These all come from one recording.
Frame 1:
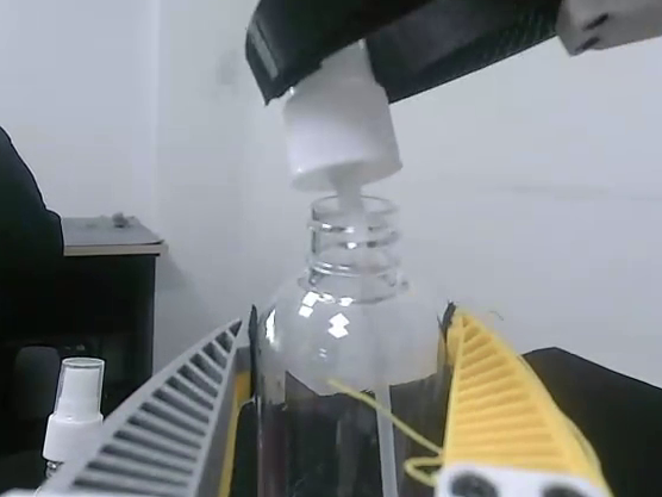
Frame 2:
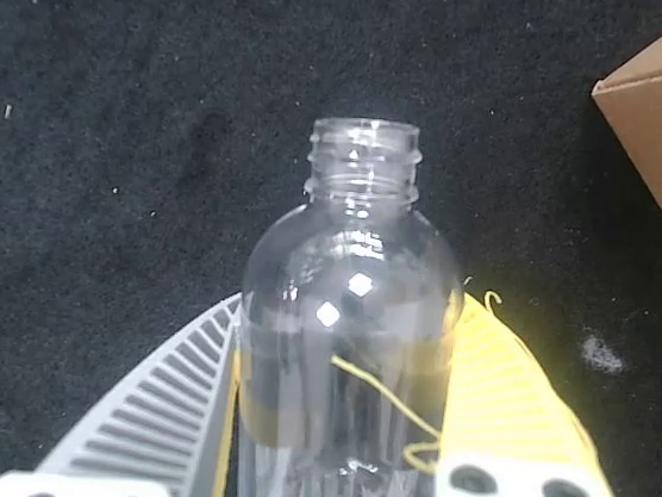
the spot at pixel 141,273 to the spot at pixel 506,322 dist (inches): 4.1
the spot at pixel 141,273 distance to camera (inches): 5.8
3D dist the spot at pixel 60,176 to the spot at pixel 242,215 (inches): 1.9
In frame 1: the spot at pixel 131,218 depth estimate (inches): 69.0
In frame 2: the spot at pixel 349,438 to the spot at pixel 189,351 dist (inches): 1.4
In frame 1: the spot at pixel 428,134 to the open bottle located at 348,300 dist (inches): 33.8
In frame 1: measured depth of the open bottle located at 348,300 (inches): 4.5
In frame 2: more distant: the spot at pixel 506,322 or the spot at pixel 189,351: spot at pixel 506,322
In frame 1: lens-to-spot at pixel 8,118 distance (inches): 63.2
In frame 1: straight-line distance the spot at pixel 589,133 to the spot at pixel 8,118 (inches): 63.1
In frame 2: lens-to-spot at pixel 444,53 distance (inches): 5.7
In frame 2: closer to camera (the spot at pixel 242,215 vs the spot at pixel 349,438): spot at pixel 349,438
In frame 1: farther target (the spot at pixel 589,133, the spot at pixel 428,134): spot at pixel 428,134
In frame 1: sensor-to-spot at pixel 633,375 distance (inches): 25.2
